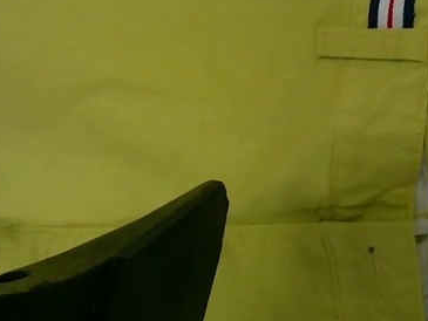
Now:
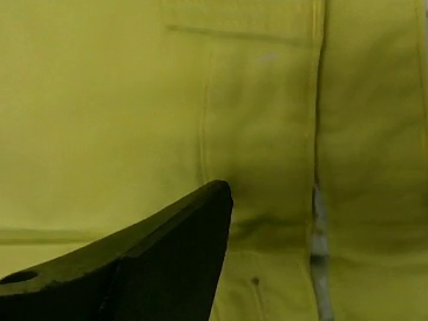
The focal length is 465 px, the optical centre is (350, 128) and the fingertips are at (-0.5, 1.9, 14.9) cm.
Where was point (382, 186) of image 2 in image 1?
out of view
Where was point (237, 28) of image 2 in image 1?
[373, 54]
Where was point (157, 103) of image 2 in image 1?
[304, 110]
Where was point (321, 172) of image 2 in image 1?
out of view
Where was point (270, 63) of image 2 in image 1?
[395, 78]
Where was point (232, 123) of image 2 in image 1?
[361, 124]
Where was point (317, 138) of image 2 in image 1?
[426, 135]
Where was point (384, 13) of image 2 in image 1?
out of view
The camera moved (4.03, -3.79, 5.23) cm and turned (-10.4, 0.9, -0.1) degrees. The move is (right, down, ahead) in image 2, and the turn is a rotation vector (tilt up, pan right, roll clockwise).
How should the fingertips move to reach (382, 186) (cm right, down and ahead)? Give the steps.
Same point in image 1: out of view, so can't triangulate
Estimated depth ≈ 14.8 cm
Right of the camera = (x - centre x) · depth / focal length = (382 - 350) · 14.8 / 465 = 1.0 cm
Down from the camera = (y - centre y) · depth / focal length = (186 - 128) · 14.8 / 465 = 1.8 cm
Offset = (right, down, depth) - fingertips = (1.0, 1.8, 14.8) - (-0.5, 1.9, 14.9) = (1.5, -0.1, -0.1) cm
Between the fingers? yes
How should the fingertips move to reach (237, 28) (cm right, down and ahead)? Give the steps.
Same point in image 1: (373, 54)
Lens distortion: small
Without the rotation = (373, 54) rotated by (10.4, -0.9, 0.1) degrees = (367, -36)
Disparity in x = 367 - 237 = 130 px
Pixels from centre = 367 - 350 = 17 px
Depth = (focal length · move right - pixels from centre · move ahead) / disparity = (465 · 4.03 - 17 · 5.23) / 130 = (1873.95 - 88.91) / 130 = 1785.04 / 130 = 13.7 cm
Right of the camera = (x - centre x) · depth / focal length = (237 - 350) · 13.7 / 465 = -3.3 cm
Down from the camera = (y - centre y) · depth / focal length = (28 - 128) · 13.7 / 465 = -2.9 cm
Offset = (right, down, depth) - fingertips = (-3.3, -2.9, 13.7) - (-0.5, 1.9, 14.9) = (-2.8, -4.8, -1.2) cm
Between the fingers? no
